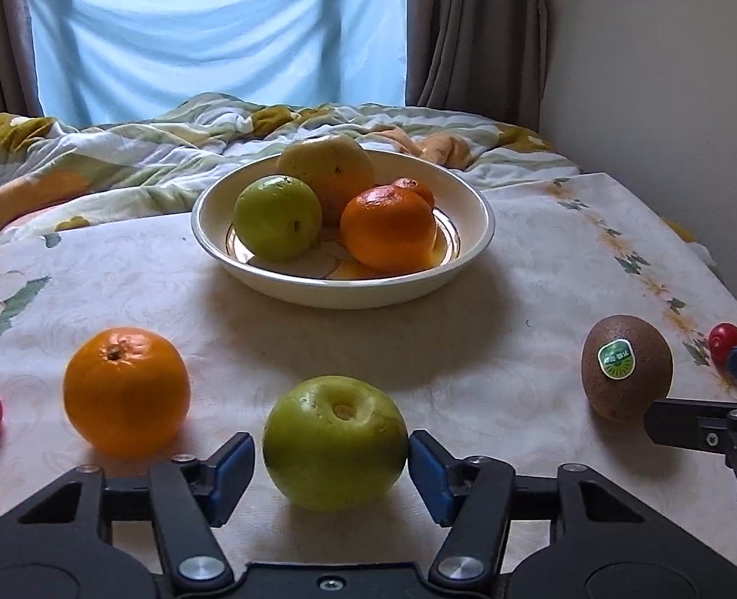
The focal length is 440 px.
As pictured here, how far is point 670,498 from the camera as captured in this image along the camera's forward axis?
154 millimetres

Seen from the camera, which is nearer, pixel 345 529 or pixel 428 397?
pixel 345 529

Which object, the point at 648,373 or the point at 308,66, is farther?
the point at 308,66

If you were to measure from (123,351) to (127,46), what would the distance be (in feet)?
4.786

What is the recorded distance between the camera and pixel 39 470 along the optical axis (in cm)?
14.5

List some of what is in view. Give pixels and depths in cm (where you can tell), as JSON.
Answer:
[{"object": "cream bowl", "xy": [471, 237]}, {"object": "rumpled quilt", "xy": [95, 154], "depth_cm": 70.9}, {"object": "loose green apple", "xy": [334, 442], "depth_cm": 12.2}]

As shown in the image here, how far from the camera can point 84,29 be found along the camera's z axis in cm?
101.9

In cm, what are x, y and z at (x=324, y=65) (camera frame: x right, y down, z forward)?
(-12.9, -78.3, 130.9)

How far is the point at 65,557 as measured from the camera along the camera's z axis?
0.048 metres

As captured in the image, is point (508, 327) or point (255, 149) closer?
point (508, 327)

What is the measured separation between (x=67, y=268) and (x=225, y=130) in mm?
794

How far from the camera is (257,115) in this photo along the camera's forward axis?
103.6cm

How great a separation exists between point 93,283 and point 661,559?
31.2 cm

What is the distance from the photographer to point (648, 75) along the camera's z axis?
75.1 centimetres

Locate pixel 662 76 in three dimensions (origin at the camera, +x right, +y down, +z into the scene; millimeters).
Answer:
(652, -505, 712)

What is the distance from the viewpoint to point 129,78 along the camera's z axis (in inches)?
46.14

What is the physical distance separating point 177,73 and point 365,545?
58.74 inches

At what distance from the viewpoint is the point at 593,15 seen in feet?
2.845
